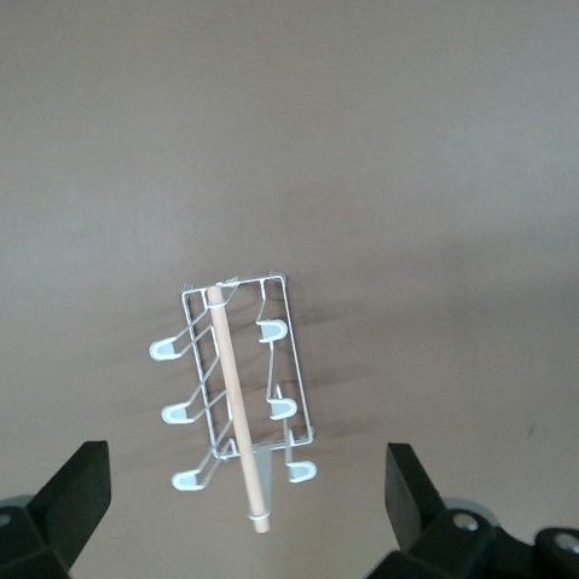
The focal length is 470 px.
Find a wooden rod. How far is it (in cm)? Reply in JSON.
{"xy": [258, 511], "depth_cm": 45.4}
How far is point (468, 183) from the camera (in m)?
0.59
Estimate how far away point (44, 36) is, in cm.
57.4
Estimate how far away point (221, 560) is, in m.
0.65
